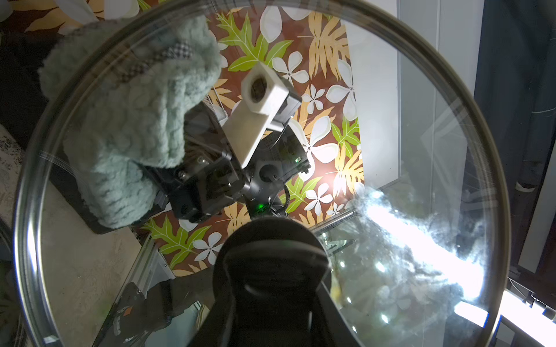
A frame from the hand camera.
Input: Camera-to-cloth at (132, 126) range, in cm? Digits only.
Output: 10.8
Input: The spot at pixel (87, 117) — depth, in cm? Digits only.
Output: 11.1
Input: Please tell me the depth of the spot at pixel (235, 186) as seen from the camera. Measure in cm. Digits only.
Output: 18.4
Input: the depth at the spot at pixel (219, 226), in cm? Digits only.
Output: 78.5
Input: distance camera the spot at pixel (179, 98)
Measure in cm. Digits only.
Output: 11.2
